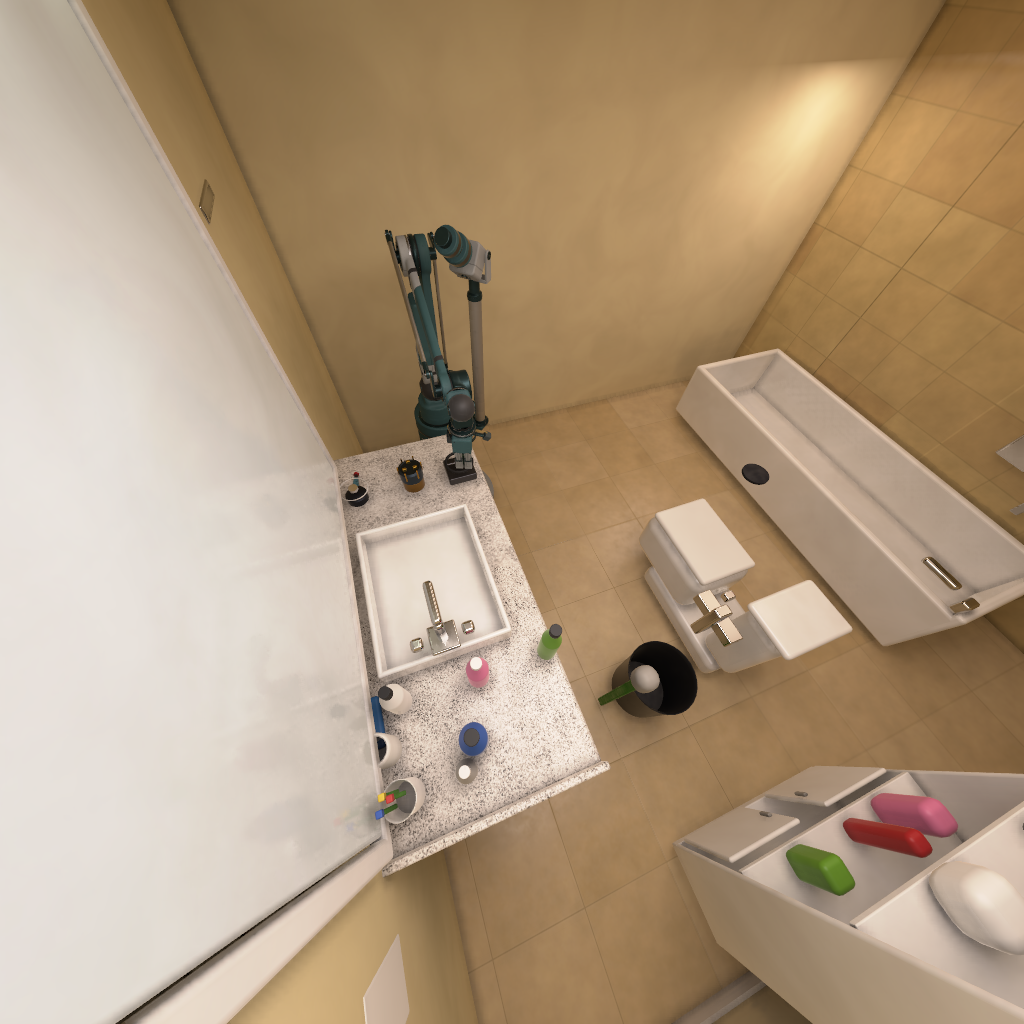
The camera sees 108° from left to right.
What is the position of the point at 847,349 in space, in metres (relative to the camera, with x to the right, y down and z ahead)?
(2.349, -1.138, 2.596)

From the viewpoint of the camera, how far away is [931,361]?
7.269 ft

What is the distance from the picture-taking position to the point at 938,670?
2113 mm

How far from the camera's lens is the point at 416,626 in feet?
4.046

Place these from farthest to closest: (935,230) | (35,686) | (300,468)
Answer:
(935,230)
(300,468)
(35,686)

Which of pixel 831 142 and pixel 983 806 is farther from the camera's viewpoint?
pixel 831 142

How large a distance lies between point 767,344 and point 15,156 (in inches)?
155.83

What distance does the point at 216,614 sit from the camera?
467 mm

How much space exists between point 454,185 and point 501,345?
2.916 feet

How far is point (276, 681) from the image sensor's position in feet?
1.848

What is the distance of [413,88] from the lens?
145.0cm

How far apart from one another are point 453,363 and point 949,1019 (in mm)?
2869

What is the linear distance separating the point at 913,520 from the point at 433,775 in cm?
325.0

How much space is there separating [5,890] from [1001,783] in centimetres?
206.1

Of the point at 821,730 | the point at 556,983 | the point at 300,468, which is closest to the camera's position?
the point at 300,468

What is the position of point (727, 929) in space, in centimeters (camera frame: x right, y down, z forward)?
(77.9, 150.8, 134.0)

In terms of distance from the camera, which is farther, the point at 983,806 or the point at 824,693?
the point at 824,693

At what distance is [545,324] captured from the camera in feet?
8.165

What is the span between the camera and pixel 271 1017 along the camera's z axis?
0.425m

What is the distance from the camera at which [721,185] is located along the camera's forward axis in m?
2.160

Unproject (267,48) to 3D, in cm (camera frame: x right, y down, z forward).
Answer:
(-83.3, -157.9, 126.4)

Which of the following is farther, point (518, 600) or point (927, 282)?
point (927, 282)

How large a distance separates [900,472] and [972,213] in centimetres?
139.4
